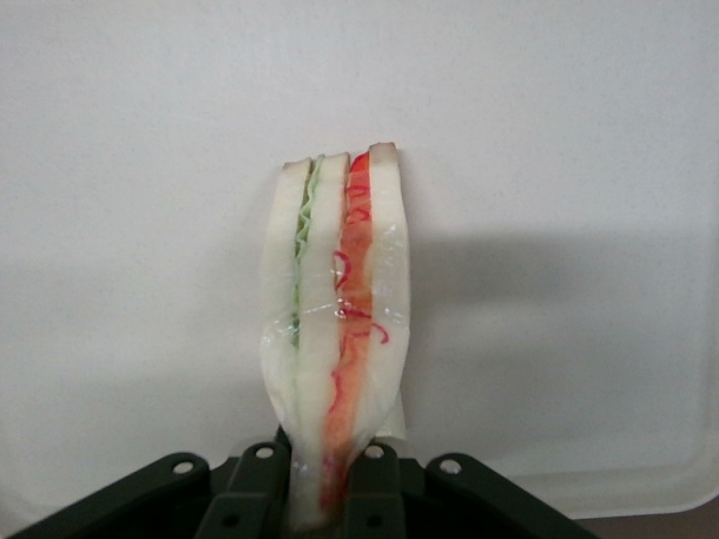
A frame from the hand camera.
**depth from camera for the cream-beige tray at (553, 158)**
19.3 cm

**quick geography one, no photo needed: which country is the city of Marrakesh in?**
Marrakesh is in Morocco.

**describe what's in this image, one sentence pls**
A black gripper is at the bottom edge around a clear-wrapped white-bread sandwich with green and orange-red fillings, over a pale, plain tray-like surface.

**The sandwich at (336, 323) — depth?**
13.1 cm

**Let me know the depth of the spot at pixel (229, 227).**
20.4 cm

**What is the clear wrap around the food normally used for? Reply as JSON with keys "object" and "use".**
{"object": "clear plastic wrap", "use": "keeping food fresh, clean and held together"}

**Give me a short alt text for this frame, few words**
Wrapped sandwich at a black gripper

